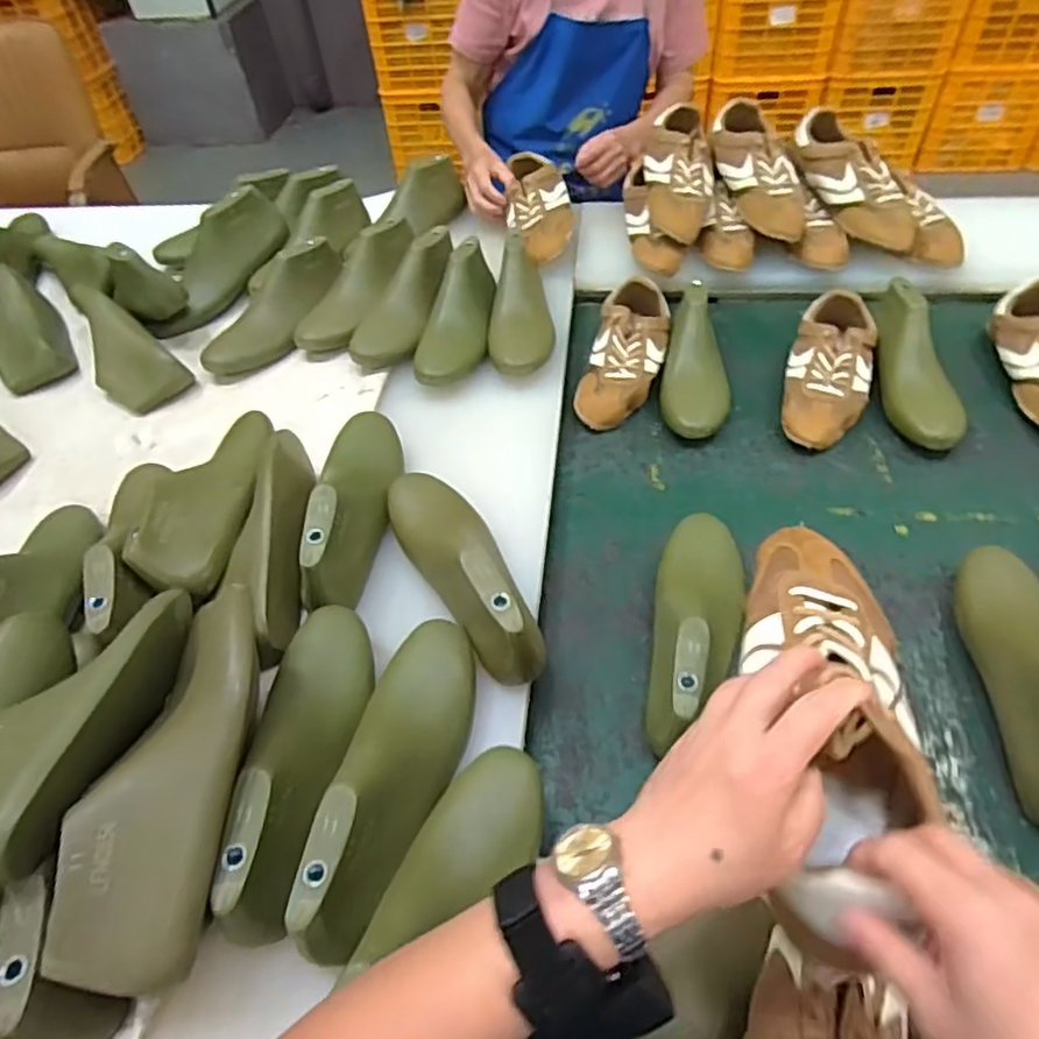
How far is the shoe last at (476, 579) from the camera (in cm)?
67.7
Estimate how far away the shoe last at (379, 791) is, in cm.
54.3
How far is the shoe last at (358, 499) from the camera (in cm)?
73.9
